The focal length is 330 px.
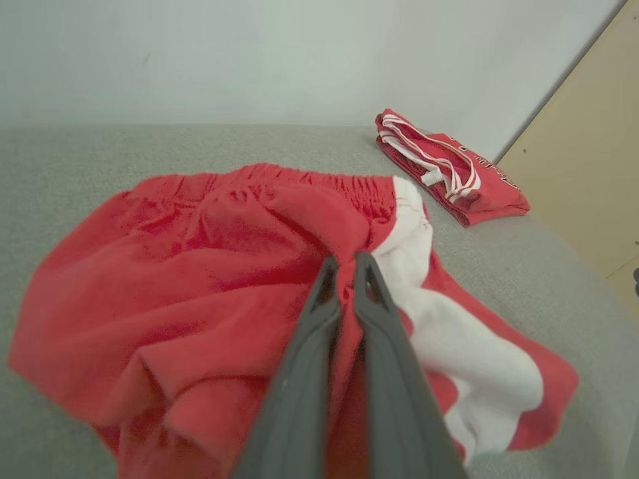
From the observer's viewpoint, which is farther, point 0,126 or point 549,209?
point 549,209

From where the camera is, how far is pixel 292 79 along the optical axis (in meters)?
0.526

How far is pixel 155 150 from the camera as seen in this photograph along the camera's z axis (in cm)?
28.9

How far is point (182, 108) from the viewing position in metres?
0.461

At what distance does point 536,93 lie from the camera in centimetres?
104.7

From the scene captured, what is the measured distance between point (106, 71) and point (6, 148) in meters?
0.198

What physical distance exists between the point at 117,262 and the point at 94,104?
0.371 m

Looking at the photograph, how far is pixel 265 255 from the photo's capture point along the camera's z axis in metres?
0.119

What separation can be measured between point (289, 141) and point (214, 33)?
0.175m

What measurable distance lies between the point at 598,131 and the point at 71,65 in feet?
4.116

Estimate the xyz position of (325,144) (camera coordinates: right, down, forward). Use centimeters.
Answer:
(0.9, -12.4, 42.4)

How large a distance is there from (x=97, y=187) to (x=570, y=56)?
1371mm

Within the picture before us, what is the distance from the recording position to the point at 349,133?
48.5 centimetres

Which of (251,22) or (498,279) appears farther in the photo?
(251,22)

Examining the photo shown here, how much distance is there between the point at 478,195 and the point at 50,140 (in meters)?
0.407

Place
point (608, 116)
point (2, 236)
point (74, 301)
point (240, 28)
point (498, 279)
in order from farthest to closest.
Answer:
point (608, 116) → point (240, 28) → point (498, 279) → point (2, 236) → point (74, 301)

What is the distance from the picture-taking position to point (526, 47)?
829 millimetres

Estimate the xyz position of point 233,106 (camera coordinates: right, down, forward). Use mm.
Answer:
(-129, -201, 503)

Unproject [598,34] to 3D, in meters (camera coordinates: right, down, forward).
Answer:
(0.905, -0.671, 0.964)

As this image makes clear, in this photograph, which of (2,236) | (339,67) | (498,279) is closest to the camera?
(2,236)

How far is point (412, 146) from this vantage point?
392 millimetres

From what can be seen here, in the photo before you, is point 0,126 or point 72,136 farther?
point 0,126

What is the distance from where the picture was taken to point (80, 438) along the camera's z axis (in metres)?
0.130
